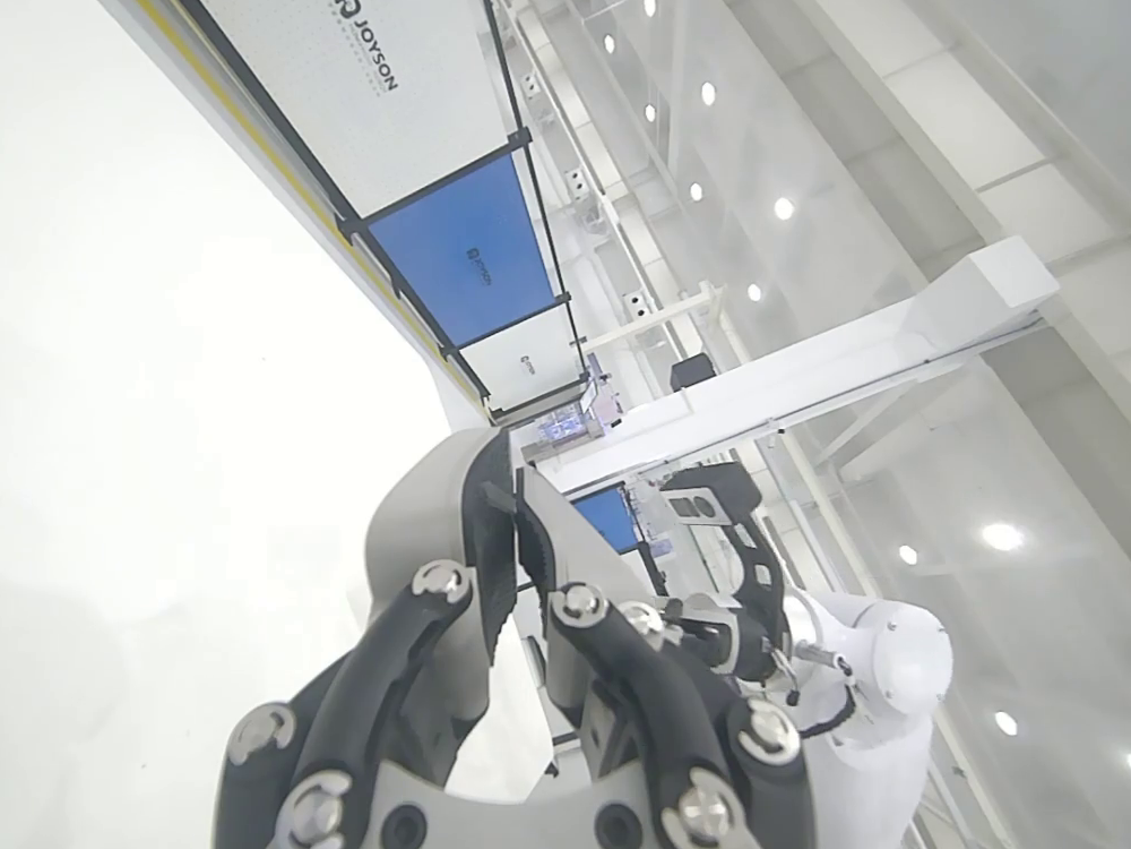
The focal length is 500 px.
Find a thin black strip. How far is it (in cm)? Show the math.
Pixel: (517, 142)
Edges: (370, 225), (529, 133)
Size in the image = √((529 - 370)² + (225 - 133)²) = 184 px
Actual size ≈ 70.5 cm
Distance = focal length × actual size / size in the image = 500 × 70.5 / 184 = 191.6 cm
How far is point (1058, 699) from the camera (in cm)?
306.7
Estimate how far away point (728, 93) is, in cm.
393.0
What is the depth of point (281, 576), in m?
0.280
